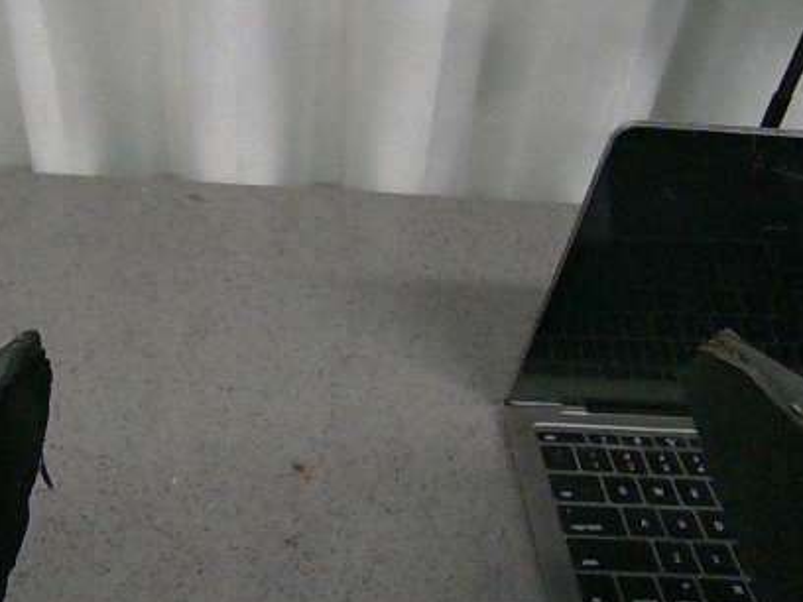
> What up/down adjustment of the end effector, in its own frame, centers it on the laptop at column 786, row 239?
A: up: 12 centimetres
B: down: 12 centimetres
B: down: 12 centimetres
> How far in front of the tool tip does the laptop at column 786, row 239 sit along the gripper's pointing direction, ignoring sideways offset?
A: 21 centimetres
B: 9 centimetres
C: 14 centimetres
A: 21 centimetres
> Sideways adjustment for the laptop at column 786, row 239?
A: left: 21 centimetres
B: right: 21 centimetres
B: right: 21 centimetres
